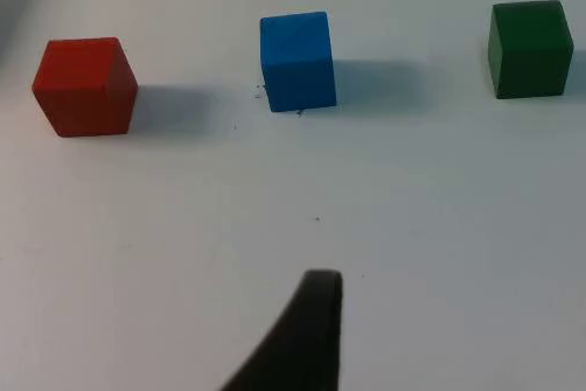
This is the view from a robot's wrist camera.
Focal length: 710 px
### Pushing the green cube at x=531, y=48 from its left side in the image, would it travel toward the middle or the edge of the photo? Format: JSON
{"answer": "the edge"}

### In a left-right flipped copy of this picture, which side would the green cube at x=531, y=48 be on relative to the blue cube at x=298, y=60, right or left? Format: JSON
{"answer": "left"}

